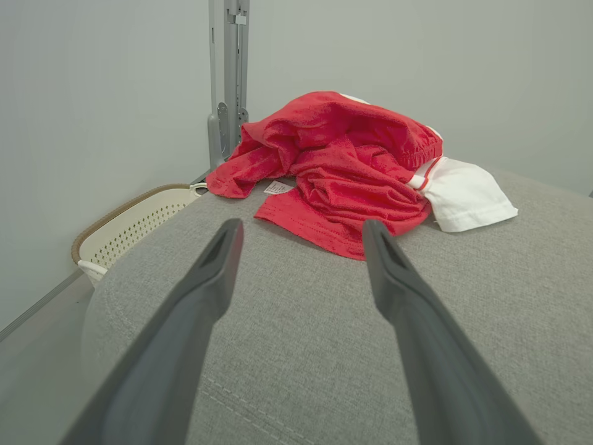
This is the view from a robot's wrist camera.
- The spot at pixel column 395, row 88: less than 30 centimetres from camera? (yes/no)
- no
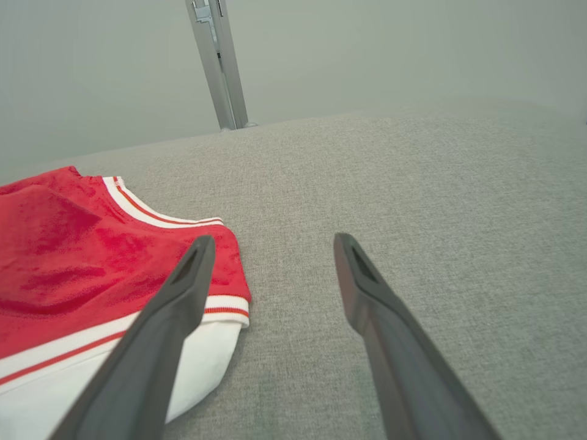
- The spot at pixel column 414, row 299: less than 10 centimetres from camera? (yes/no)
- no
